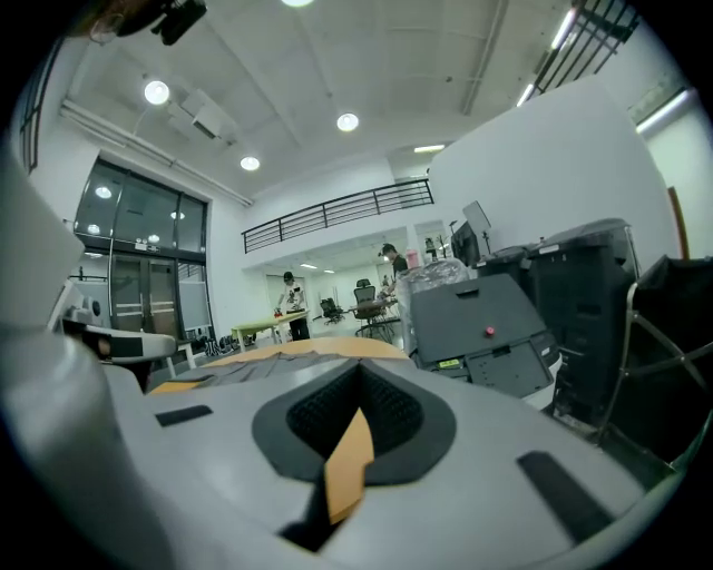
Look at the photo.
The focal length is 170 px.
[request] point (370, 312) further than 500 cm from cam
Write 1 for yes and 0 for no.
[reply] 0
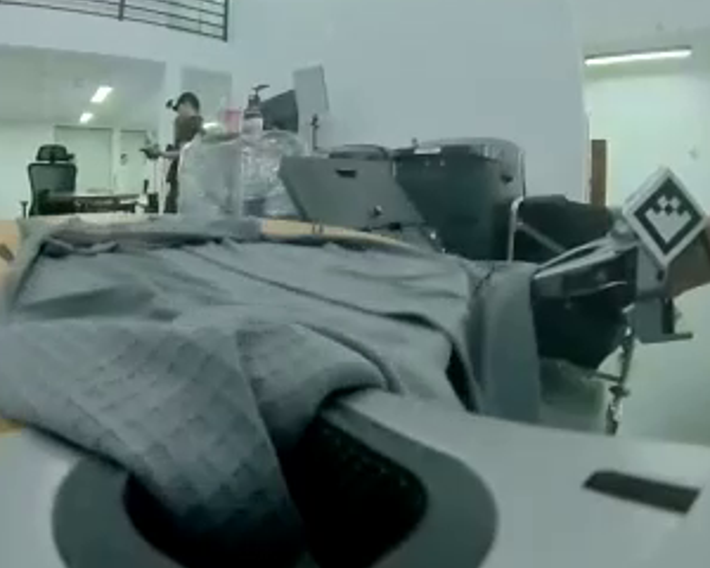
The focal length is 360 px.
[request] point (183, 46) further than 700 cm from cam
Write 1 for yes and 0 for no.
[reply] 0
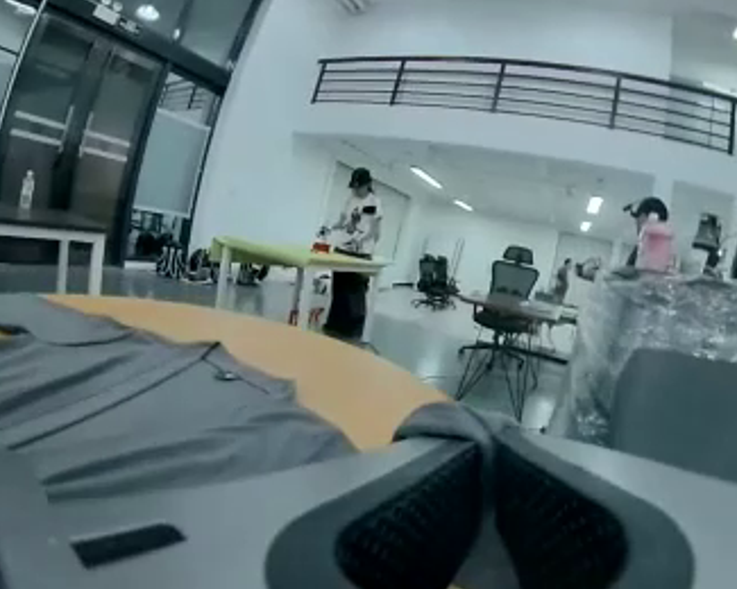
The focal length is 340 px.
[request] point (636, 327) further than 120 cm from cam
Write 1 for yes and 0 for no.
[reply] 0
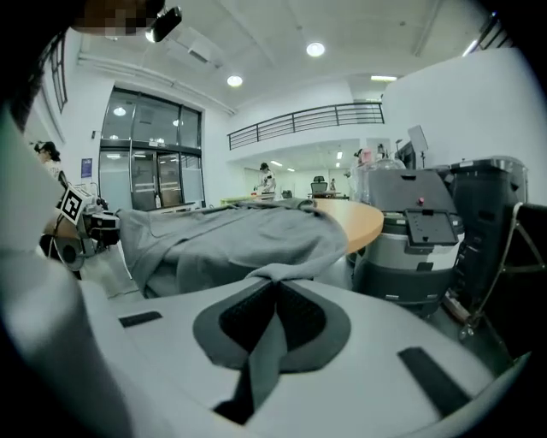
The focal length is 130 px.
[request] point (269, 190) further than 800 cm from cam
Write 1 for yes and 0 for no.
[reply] 0
